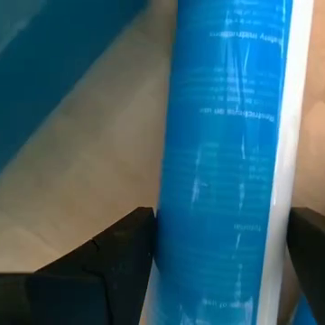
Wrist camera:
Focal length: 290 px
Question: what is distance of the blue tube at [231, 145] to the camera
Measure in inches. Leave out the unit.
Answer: 3.3

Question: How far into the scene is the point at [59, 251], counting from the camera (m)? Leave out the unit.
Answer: 0.131

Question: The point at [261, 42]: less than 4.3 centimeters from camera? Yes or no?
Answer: no

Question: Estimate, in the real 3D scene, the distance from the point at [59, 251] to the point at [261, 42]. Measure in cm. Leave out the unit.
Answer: 11.4

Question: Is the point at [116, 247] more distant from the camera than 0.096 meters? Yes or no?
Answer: no

